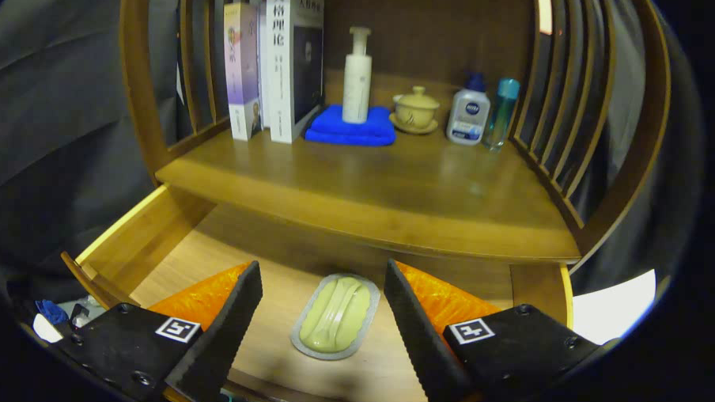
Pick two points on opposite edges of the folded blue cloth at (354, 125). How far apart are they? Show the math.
True size: about 12.4 cm
Endpoints: (310, 124), (392, 126)
Size in pixels = sqrt((392 - 310)^2 + (126 - 124)^2) = 82 px
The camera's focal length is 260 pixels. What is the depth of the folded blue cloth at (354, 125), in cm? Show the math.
Distance = focal length * true size / size in pixels = 260 * 12.4 / 82 = 39.3 cm
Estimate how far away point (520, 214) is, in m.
0.233
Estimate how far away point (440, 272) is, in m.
0.288
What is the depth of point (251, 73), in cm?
34.2
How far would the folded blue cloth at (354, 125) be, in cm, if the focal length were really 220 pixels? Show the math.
Distance = focal length * true size / size in pixels = 220 * 12.4 / 82 = 33.3 cm
